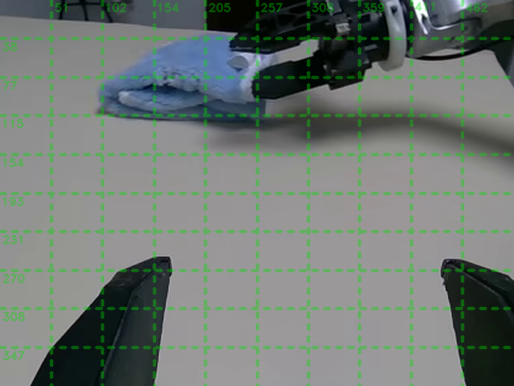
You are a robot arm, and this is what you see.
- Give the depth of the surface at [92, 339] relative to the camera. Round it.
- ~8 cm.
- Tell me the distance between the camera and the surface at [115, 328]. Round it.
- ~9 cm.
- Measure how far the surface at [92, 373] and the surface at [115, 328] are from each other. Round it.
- ~1 cm.
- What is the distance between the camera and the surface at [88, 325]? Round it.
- ~9 cm.
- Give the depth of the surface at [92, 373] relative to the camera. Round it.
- ~7 cm.
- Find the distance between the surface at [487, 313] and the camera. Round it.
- ~9 cm.
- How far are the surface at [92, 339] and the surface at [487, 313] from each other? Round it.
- ~8 cm.
